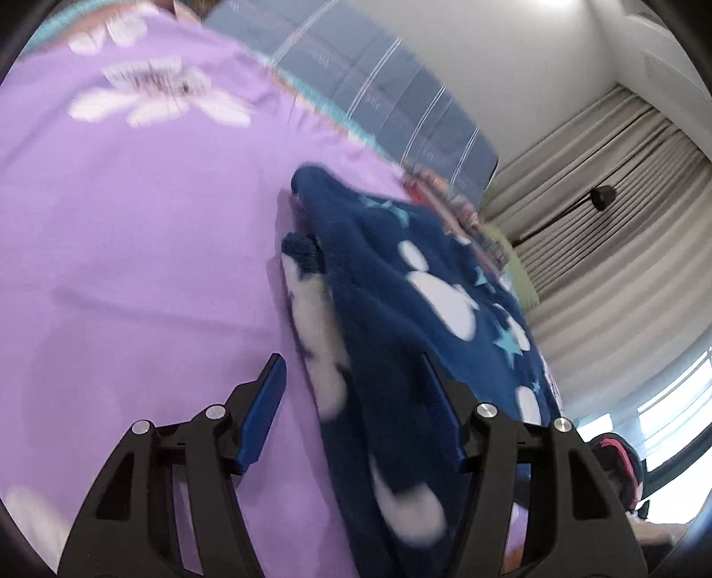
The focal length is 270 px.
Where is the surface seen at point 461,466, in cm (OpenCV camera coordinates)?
(3.0, 5.0, 6.0)

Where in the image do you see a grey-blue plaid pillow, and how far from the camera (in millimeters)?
[378,115], 829 millimeters

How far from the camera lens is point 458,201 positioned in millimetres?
485

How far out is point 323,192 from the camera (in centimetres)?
17.7

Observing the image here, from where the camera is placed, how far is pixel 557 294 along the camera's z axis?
1.134 meters

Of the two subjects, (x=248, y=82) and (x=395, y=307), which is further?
(x=248, y=82)

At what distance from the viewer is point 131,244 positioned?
0.100 m

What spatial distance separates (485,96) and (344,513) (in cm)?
162.5

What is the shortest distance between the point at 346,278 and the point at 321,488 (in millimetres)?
100

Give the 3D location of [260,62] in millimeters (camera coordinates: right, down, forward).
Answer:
(-206, -506, 428)

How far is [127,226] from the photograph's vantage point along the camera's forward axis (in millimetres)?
102

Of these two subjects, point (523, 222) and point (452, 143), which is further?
point (523, 222)

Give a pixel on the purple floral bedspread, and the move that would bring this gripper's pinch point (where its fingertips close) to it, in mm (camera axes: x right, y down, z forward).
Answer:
(133, 222), offset (-114, -70, -25)

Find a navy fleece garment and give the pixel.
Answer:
(422, 289)

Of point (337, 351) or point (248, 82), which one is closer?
point (337, 351)

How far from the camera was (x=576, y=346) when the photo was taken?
1014 mm

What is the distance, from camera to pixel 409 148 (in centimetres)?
96.6

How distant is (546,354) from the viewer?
3.708 ft

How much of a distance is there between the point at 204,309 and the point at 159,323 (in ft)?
0.076

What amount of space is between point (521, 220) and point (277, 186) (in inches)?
63.55
